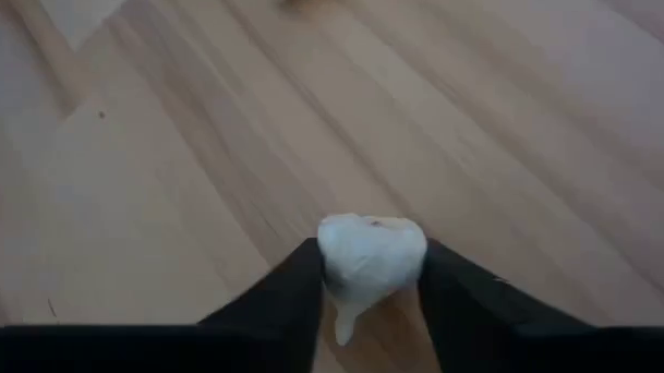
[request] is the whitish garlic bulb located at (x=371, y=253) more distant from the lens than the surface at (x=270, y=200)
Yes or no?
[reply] no
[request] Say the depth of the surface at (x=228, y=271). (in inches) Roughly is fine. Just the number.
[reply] 5
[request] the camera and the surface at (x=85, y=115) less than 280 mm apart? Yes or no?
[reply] yes
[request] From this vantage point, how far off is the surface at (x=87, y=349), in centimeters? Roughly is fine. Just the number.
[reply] 4
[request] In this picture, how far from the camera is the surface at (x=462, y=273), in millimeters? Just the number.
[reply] 79
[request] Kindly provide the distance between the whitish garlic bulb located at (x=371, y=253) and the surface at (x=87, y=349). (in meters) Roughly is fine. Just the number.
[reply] 0.07
